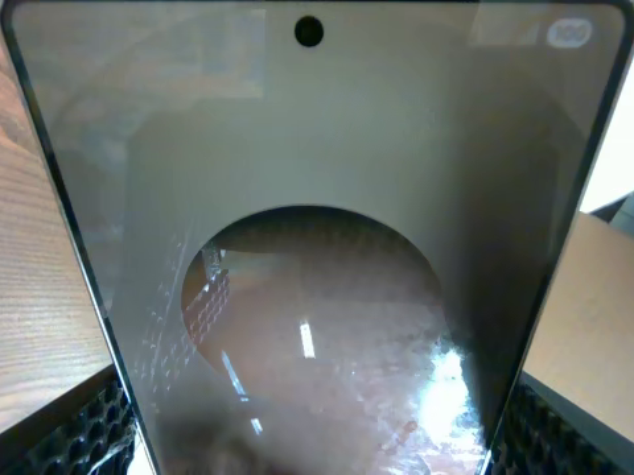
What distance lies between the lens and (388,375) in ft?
0.259

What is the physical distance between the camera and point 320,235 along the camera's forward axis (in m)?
0.066

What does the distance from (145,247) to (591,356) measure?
884mm

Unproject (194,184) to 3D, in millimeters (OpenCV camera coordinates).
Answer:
(-18, -8, 63)

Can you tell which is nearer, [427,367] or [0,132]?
[427,367]

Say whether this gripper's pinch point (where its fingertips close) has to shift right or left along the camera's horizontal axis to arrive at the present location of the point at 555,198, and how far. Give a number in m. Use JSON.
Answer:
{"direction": "right", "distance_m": 0.036}

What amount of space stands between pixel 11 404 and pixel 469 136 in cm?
35.6

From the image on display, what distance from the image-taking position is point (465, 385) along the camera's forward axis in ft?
0.261

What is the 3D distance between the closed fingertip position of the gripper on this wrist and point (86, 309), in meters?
0.269

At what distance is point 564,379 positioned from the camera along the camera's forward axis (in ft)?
2.496

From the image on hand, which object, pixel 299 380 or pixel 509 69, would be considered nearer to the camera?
pixel 509 69

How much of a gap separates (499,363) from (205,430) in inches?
2.31

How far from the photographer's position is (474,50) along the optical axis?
0.175 feet

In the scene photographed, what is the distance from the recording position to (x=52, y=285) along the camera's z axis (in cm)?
26.3

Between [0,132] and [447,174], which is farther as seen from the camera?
[0,132]

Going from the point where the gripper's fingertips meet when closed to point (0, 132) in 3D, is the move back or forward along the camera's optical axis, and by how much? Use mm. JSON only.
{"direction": "forward", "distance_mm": 88}

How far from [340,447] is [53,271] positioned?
237 millimetres

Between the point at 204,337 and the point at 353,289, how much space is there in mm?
28

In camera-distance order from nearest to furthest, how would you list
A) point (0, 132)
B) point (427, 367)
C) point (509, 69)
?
point (509, 69) < point (427, 367) < point (0, 132)

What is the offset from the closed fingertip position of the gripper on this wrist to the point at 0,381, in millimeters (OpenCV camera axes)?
(-203, 59, 178)

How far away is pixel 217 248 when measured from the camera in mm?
68

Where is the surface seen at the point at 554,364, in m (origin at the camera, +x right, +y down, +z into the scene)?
(0.428, 0.230, 0.769)

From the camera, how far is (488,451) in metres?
0.087

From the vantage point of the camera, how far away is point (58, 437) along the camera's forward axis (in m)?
0.065

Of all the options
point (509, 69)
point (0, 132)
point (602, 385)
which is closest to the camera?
point (509, 69)

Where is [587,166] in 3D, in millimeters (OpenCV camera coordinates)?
(38, -10, 60)

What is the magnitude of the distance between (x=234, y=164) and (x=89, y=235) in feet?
0.088
